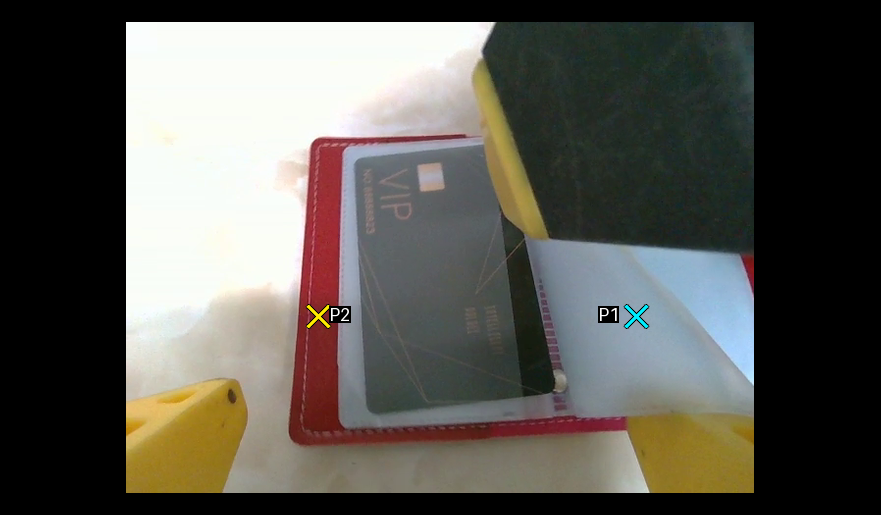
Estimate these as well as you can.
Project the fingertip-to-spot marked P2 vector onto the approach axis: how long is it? about 35mm
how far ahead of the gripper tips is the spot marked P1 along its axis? about 5mm
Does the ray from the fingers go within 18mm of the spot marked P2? nope
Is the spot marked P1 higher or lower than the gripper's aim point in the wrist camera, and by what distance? 21mm up
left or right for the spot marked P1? right
